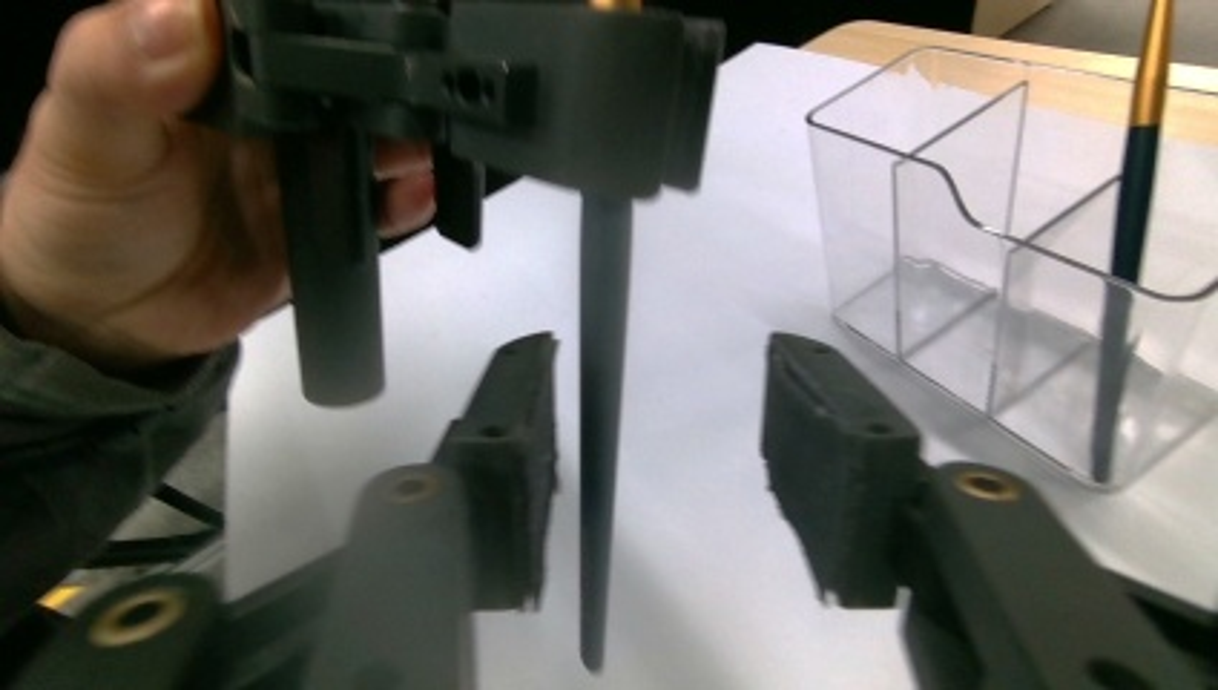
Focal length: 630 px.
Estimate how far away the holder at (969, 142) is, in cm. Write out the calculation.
True span ~ 12.6 cm
Edges: (1012, 61), (1012, 432)
Span in pixels = 432 - 61 = 371 px
Distance from the camera = focal length * true span / span in pixels = 630 * 12.6 / 371 = 21.4 cm
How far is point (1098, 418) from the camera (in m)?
0.184
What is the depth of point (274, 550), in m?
0.303
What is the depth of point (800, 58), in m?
0.494
